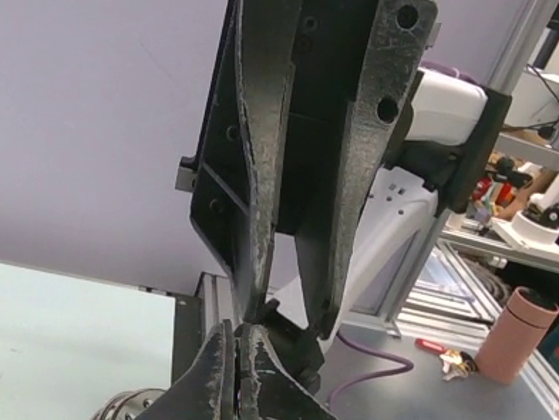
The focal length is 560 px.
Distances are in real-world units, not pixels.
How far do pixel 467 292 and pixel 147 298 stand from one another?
656 millimetres

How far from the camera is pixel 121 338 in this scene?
639mm

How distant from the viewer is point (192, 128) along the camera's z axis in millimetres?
745

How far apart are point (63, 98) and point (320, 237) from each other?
61.3 cm

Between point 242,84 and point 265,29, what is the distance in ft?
0.066

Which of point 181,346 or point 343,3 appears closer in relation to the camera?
point 343,3

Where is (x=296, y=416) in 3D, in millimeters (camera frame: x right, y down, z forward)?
(3, 31, 82)

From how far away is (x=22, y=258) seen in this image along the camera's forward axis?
779mm

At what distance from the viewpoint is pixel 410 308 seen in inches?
37.37

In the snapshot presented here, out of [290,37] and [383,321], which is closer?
[290,37]

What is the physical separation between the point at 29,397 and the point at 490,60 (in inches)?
27.54

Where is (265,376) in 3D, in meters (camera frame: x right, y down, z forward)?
(-0.003, 0.031, 0.100)

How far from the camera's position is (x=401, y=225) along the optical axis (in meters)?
0.542

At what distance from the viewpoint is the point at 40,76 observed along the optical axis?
2.264ft

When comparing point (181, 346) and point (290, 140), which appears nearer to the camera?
point (290, 140)

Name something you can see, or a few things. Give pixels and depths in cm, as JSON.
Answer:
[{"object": "pink cup", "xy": [518, 333], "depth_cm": 79.7}]

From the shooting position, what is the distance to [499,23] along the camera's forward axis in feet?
2.496

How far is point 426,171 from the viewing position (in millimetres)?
558
